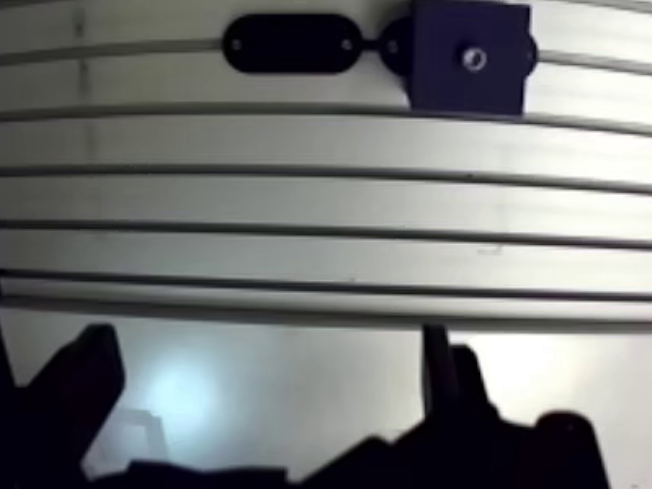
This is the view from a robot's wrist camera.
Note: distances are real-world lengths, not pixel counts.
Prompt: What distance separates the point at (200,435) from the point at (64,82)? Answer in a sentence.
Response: The Euclidean distance from the point at (200,435) to the point at (64,82) measures 35.1 cm.

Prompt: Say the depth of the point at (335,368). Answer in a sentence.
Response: The point at (335,368) lies at roughly 54.6 cm from the camera.

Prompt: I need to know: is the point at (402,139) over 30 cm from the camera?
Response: Yes

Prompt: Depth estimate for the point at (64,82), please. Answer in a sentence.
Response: Measured from the camera, the point at (64,82) is 48.1 cm away.

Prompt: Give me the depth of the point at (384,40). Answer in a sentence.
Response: The z-distance from the camera to the point at (384,40) is 44.0 cm.

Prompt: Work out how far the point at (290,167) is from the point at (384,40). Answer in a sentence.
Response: The distance of the point at (290,167) from the point at (384,40) is about 12.6 cm.

